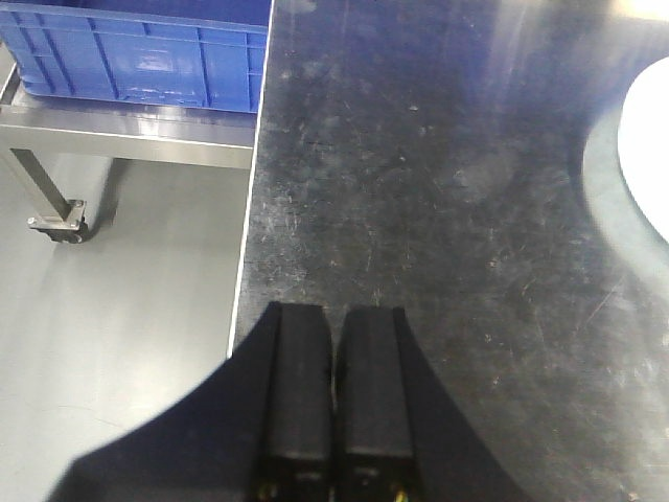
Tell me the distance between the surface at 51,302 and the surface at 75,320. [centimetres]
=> 6.8 centimetres.
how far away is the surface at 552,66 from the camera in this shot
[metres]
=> 0.358 metres.
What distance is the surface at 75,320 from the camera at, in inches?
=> 42.2 inches.
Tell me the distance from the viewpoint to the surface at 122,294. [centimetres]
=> 111.0 centimetres.
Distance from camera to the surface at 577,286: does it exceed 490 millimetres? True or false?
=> False.
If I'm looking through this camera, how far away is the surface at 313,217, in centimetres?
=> 28.2 centimetres.
